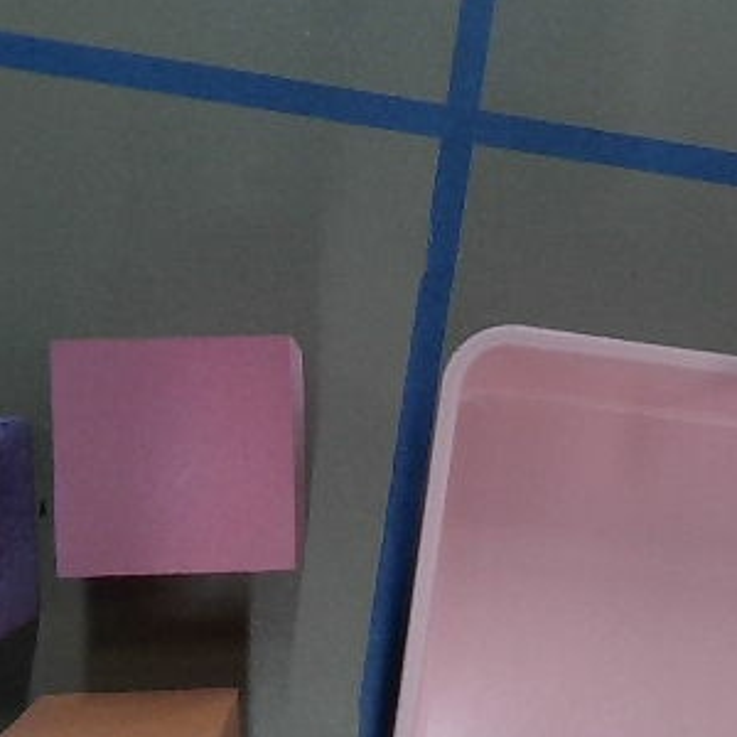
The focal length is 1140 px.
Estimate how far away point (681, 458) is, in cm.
34.8
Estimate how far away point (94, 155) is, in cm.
33.5
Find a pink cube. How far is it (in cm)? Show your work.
Location: (178, 428)
Edge pixels: (55, 458), (301, 454)
Apparent size = √((301 - 55)² + (458 - 454)²) = 246 px
True size ≈ 6.1 cm
Distance from the camera = focal length · true size / apparent size = 1140 · 6.1 / 246 = 28.3 cm
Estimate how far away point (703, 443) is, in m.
0.35
